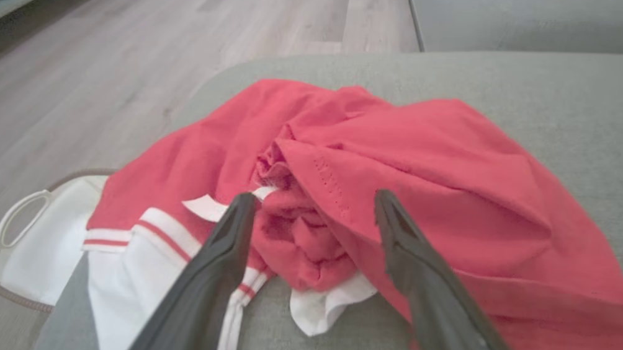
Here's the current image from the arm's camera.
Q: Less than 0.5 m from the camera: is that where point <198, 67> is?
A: no
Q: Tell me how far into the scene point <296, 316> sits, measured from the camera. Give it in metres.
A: 0.147
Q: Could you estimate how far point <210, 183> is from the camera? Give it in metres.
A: 0.196
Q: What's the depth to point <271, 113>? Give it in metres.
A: 0.209
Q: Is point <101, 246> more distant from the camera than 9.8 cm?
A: yes
